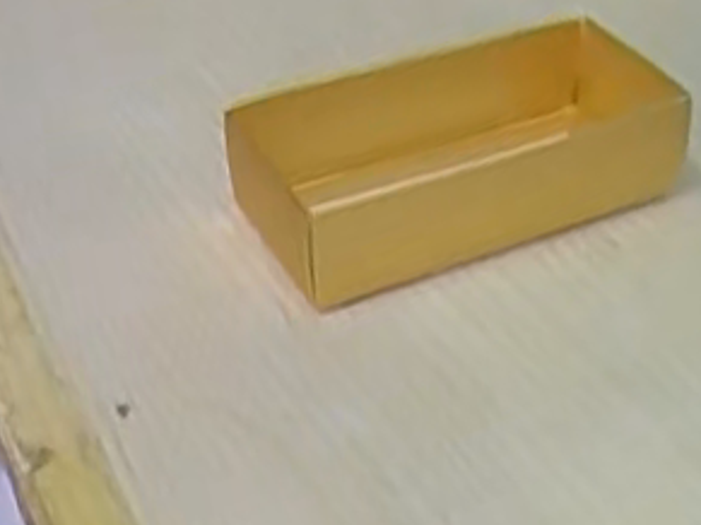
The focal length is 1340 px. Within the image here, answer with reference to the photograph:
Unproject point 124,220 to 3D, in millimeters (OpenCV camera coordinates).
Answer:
(-64, -12, 385)

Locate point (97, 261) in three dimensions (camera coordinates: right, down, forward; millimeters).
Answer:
(-68, 0, 369)

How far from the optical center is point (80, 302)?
35.1cm

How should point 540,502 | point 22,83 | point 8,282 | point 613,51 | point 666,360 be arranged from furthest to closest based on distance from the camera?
point 22,83, point 613,51, point 8,282, point 666,360, point 540,502

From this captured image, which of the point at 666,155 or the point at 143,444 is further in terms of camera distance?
the point at 666,155

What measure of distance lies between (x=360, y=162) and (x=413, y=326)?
0.247 feet

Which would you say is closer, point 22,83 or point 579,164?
point 579,164

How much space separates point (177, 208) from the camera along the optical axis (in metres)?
0.384

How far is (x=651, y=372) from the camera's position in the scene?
320mm

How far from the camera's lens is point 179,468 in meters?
0.301

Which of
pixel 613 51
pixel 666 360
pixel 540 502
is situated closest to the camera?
pixel 540 502

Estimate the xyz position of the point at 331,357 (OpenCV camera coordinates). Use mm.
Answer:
(-5, 23, 326)

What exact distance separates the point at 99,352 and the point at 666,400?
137 mm

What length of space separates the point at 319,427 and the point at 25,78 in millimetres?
187

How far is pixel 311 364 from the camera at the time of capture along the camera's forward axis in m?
0.325

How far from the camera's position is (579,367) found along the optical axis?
32.2 centimetres

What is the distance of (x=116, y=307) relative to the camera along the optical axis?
0.349m

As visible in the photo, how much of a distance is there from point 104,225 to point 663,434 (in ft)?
0.554

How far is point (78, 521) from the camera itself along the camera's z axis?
0.290 m

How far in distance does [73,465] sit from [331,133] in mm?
128

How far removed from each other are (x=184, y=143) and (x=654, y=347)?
0.522 feet

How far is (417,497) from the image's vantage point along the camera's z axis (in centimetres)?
28.9

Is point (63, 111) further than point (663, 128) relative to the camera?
Yes
